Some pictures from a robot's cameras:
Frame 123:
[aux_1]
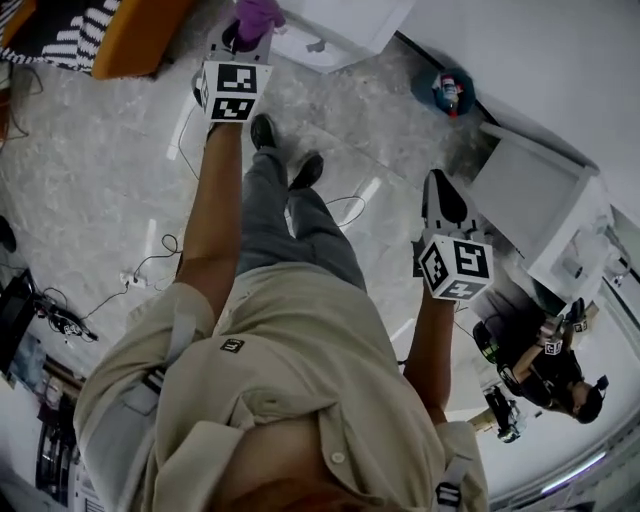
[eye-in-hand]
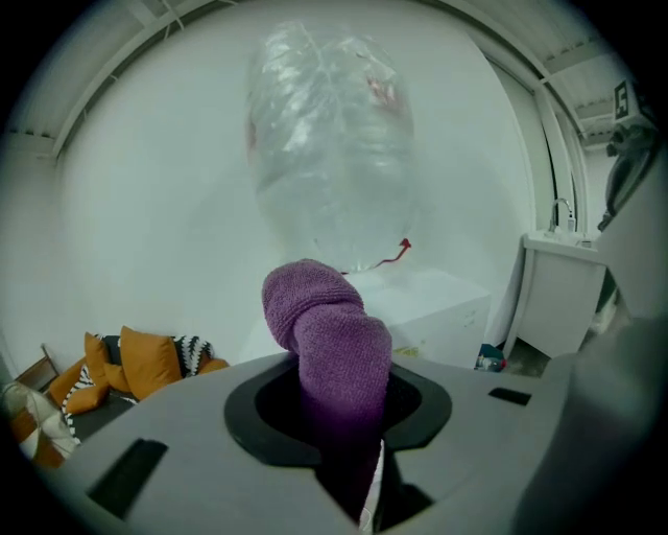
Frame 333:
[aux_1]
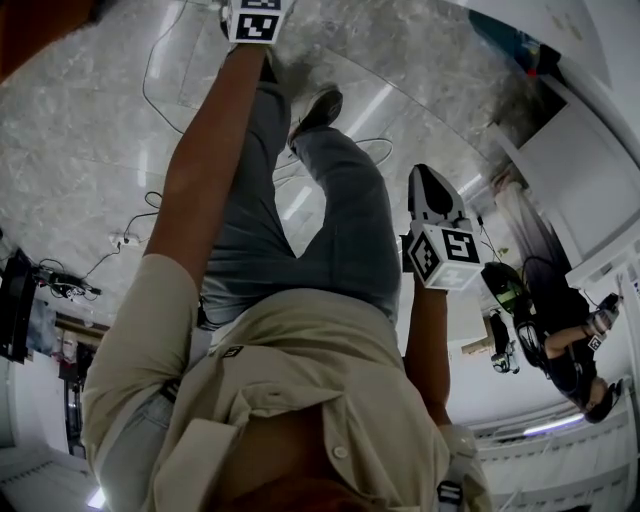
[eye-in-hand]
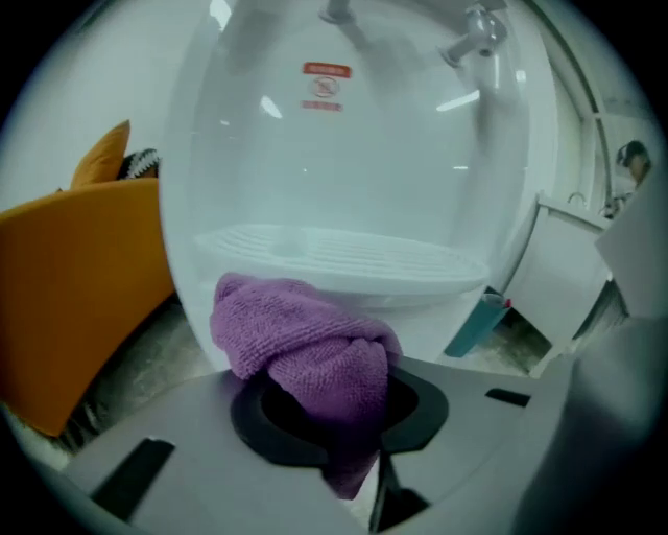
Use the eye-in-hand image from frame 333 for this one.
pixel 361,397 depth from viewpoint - 0.048 metres
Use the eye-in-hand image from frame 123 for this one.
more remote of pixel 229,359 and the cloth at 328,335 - Pixel 229,359
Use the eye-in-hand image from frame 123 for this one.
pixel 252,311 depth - 0.499 metres
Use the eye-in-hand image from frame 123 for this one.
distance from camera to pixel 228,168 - 0.403 metres
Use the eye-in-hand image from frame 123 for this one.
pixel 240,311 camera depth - 0.496 metres
